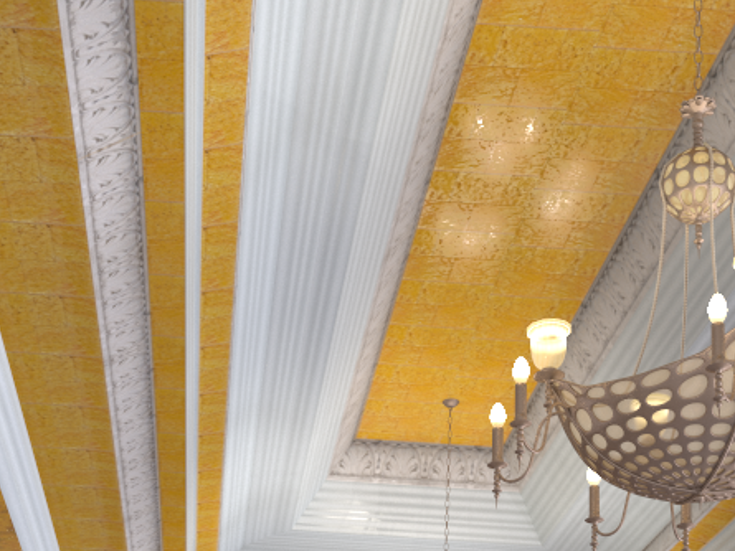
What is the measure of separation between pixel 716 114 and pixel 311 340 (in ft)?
6.12

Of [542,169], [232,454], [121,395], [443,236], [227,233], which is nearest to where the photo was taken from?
[227,233]

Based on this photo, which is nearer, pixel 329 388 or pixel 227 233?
pixel 227 233

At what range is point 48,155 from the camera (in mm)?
4228

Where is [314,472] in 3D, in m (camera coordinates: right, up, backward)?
(-0.28, -1.09, -8.24)

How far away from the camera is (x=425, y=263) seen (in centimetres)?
699

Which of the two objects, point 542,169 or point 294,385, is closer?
point 542,169

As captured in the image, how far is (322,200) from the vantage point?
18.5 feet

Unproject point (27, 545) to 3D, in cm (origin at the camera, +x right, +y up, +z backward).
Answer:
(-134, -102, -553)

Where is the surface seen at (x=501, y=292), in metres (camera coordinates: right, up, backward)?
(0.63, -0.10, -7.22)

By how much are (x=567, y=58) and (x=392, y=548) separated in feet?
13.3

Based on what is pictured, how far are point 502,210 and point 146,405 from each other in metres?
1.81

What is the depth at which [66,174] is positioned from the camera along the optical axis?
4302mm

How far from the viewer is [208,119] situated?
4.59 meters

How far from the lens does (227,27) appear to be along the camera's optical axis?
426 cm

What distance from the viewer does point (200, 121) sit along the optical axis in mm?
4583

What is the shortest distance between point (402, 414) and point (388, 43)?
3.84m

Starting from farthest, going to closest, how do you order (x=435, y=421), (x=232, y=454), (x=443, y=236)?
1. (x=435, y=421)
2. (x=232, y=454)
3. (x=443, y=236)

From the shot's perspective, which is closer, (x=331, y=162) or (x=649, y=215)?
(x=331, y=162)

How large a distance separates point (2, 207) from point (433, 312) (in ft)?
10.8

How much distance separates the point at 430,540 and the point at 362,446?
2.42ft

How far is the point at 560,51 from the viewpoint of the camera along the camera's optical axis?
226 inches

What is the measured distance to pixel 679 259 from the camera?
21.1 feet
